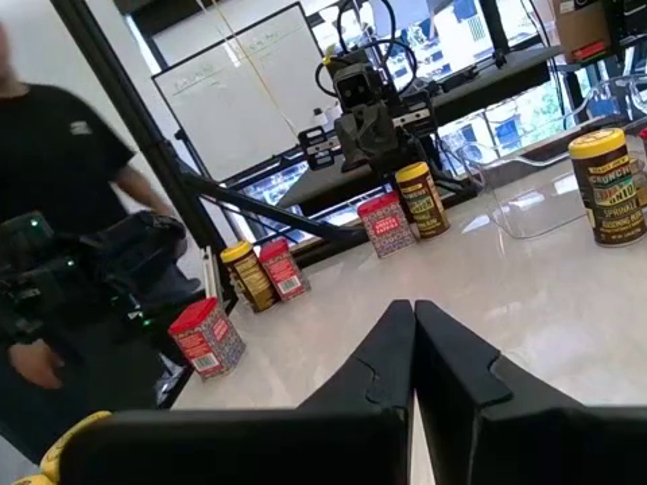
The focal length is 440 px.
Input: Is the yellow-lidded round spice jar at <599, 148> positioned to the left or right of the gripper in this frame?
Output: Confirmed: right.
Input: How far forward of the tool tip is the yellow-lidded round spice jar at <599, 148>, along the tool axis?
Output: Roughly 12.2 inches.
